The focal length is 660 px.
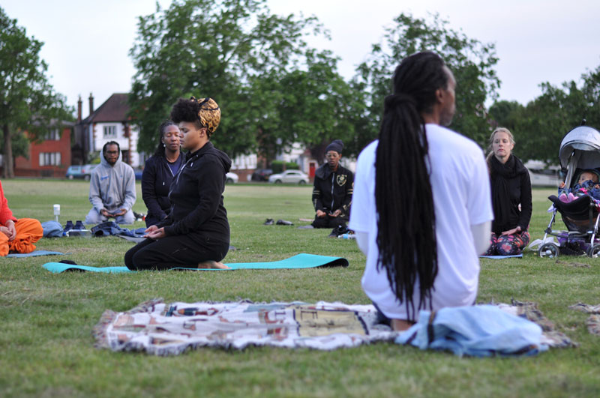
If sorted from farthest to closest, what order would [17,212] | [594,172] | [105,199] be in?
1. [17,212]
2. [105,199]
3. [594,172]

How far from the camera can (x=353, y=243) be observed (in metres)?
10.4

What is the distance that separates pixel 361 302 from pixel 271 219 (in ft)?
33.2

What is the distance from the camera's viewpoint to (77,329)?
4.18m

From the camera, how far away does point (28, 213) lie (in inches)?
683

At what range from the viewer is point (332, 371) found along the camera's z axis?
3.15 m

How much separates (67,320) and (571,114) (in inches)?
2023

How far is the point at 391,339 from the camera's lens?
3713 millimetres

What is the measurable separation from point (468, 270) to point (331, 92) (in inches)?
1826

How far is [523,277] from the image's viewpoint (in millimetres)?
6477

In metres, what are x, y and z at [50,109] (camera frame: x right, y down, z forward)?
(-20.44, -7.32, 53.97)

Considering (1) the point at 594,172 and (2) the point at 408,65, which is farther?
(1) the point at 594,172

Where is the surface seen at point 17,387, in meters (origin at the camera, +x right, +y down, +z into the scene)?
(-1.27, 0.85, 2.97)

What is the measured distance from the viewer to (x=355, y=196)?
12.9 feet

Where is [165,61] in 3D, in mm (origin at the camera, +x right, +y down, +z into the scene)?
(-8589, -8804, 42000)

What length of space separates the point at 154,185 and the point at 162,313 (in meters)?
5.41

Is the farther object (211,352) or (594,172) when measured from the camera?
(594,172)

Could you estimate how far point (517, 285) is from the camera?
5875 millimetres

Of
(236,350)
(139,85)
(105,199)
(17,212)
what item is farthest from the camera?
(139,85)

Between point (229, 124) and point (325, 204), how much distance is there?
101 feet

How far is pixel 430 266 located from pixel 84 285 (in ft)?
11.5

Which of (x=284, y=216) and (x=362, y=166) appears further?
(x=284, y=216)

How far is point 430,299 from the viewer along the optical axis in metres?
3.75
